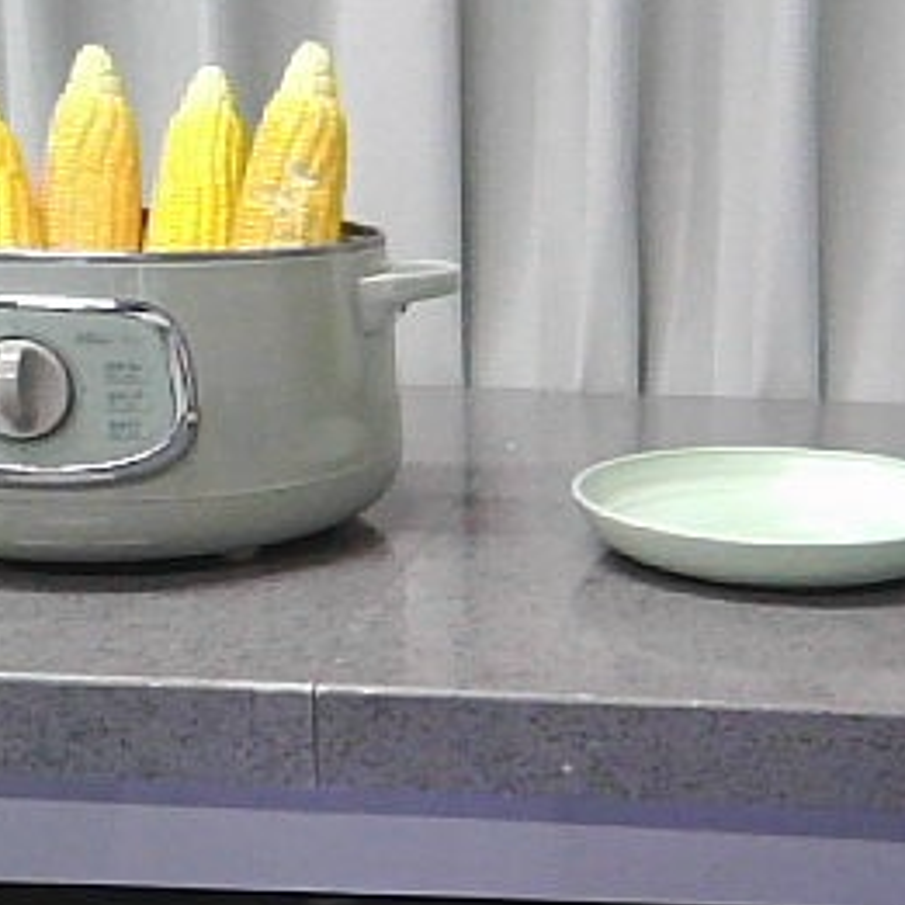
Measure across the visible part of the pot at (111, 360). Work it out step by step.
Actual size ≈ 12.1 cm
Endpoints: (107, 558), (114, 253)
Apparent size = √((114 - 107)² + (558 - 253)²) = 305 px
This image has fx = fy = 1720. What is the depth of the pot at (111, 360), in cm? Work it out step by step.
Distance = focal length · actual size / apparent size = 1720 · 12.1 / 305 = 68.2 cm
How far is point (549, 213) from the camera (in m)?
1.168
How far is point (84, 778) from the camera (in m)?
0.613
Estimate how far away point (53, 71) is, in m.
1.138
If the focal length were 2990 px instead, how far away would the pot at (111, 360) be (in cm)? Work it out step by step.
Distance = focal length · actual size / apparent size = 2990 · 12.1 / 305 = 118.6 cm
